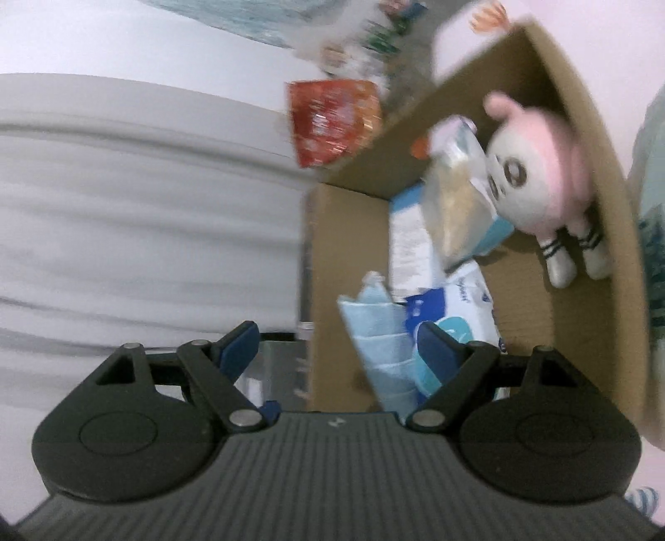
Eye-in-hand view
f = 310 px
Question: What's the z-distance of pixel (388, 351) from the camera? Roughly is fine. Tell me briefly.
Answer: 288 millimeters or so.

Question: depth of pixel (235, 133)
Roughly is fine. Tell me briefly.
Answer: Around 1260 millimeters.

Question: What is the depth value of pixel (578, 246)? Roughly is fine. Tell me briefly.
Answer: Somewhere near 193 millimeters.

